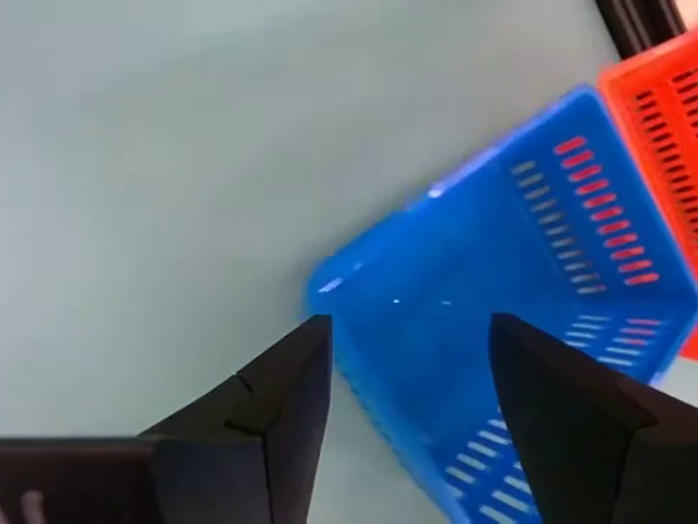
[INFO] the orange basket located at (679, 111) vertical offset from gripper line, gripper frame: Up: 4.2cm
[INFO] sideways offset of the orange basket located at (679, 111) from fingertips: Right: 16.1cm
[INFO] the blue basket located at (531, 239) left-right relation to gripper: Right
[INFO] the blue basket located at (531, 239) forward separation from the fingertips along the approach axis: 13.5cm
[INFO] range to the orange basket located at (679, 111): 26.9cm
